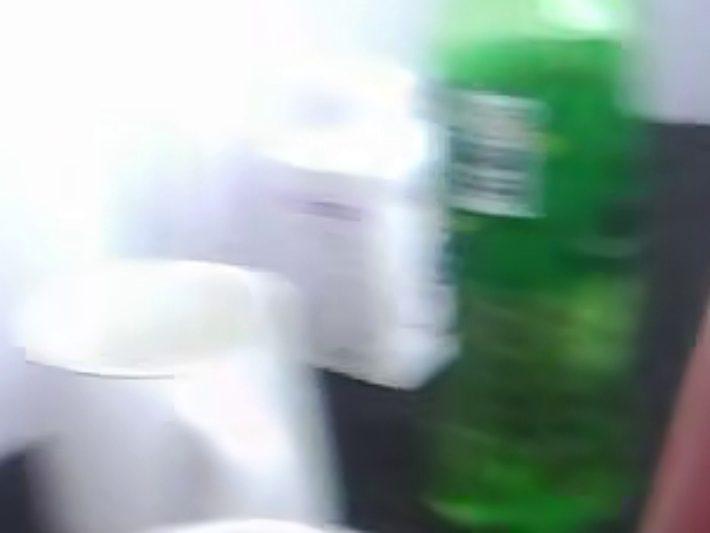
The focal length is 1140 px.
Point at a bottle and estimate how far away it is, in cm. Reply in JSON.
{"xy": [536, 468], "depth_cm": 35.6}
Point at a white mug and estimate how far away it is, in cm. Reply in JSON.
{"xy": [185, 413], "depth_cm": 32.0}
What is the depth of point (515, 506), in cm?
36.3
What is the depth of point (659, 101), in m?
0.80
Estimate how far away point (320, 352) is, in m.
0.50
